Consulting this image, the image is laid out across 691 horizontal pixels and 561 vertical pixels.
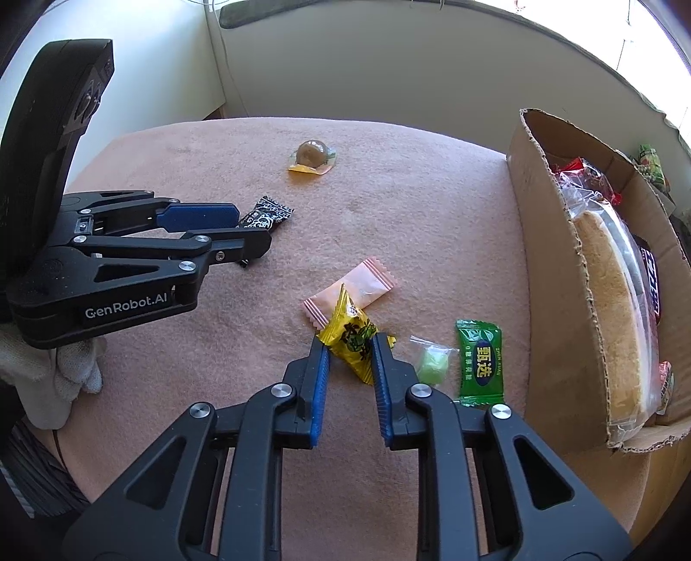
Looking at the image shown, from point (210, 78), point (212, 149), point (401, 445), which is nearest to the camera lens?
point (401, 445)

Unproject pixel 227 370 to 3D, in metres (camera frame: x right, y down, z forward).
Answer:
(-0.061, 0.050, 0.119)

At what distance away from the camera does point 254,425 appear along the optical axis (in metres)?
0.06

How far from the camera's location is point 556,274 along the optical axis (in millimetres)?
101

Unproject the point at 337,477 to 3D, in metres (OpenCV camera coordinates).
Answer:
(-0.005, 0.089, 0.091)

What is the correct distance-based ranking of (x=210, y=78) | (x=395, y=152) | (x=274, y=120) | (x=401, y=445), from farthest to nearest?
(x=210, y=78) > (x=274, y=120) > (x=395, y=152) > (x=401, y=445)

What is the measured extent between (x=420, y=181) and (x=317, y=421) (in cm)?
17.8

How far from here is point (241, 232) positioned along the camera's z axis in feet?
0.44

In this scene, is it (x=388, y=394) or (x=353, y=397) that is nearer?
(x=388, y=394)

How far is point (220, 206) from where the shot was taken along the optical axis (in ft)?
0.52

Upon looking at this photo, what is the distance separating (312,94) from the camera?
56.6 centimetres

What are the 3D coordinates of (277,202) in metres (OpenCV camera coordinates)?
(-0.050, -0.049, 0.179)

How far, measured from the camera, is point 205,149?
23.5 centimetres

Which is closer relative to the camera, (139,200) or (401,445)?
(401,445)

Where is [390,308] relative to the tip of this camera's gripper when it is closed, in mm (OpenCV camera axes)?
(21, -17, 7)

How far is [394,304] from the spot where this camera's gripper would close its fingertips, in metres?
0.03

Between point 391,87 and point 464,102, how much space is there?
0.568 feet

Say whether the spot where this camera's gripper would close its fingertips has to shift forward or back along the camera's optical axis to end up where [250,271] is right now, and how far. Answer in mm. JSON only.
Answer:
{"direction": "forward", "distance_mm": 23}

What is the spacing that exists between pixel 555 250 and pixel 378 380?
106mm

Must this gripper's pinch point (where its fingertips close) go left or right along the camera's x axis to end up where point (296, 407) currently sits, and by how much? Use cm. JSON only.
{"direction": "left", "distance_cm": 1.7}

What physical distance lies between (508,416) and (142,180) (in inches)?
13.65

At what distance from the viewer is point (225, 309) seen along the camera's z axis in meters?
0.14

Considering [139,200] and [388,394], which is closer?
[388,394]

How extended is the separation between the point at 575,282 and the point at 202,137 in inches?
13.99

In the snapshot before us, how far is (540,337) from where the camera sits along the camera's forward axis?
4.34 inches

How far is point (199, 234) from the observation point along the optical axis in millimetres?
116
